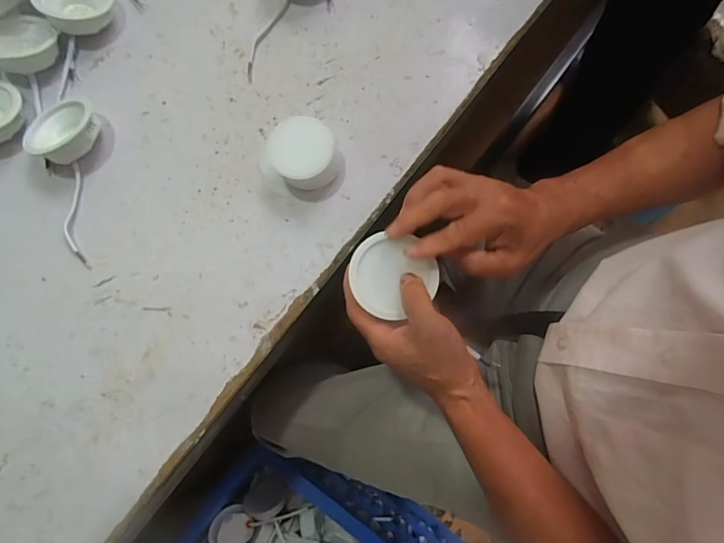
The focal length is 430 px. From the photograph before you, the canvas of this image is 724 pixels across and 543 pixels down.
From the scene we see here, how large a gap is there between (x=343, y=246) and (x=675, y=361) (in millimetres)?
278

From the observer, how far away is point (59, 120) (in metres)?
0.442

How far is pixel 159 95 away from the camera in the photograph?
0.466m

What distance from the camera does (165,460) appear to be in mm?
387

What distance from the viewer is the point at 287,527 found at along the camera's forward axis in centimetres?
74.7

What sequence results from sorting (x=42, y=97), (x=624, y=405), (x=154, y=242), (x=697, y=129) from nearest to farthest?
(x=624, y=405) → (x=697, y=129) → (x=154, y=242) → (x=42, y=97)

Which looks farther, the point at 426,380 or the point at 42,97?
the point at 42,97

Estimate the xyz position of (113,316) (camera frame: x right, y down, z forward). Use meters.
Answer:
(-0.228, 0.042, 0.418)

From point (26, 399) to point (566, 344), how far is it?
46.9cm

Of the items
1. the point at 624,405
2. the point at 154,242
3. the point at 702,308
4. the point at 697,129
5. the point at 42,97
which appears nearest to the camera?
the point at 702,308

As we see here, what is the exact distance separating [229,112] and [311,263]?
0.183 meters

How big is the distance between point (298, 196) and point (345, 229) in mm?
57

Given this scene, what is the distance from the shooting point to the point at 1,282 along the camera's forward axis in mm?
433

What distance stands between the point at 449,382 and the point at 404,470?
211 millimetres

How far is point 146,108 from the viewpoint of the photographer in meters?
0.463

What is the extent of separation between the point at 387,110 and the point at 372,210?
10.9 cm

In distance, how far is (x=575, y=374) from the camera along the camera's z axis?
317 mm

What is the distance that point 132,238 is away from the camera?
1.420 feet

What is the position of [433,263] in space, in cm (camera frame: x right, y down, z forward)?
(5.9, -0.6, 34.5)

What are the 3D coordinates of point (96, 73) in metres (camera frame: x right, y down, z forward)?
(-0.278, -0.209, 0.479)

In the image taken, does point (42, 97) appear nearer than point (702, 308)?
No

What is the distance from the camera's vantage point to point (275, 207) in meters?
0.426
